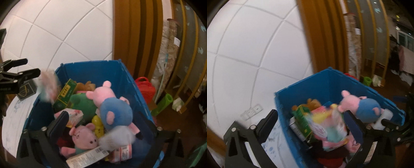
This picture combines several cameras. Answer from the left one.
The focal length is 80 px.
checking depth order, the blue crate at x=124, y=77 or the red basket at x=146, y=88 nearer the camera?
The blue crate.
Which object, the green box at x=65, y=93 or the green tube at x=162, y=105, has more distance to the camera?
The green tube.
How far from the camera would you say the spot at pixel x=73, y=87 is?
About 399 millimetres.
